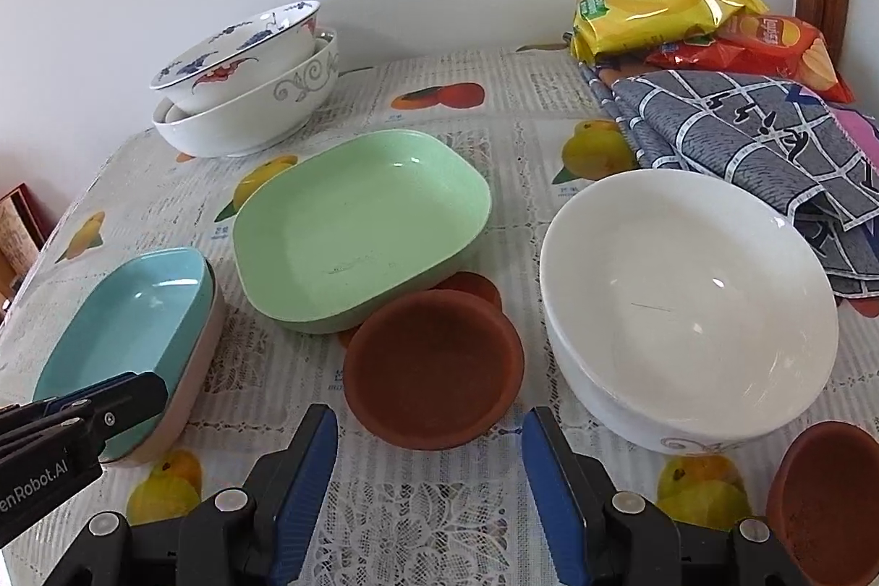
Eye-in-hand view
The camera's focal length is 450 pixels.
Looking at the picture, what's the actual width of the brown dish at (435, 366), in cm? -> 7.2 cm
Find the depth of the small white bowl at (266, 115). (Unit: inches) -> 12.6 in
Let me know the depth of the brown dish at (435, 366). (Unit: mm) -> 186 mm
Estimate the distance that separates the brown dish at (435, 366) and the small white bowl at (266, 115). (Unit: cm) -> 26.1 cm
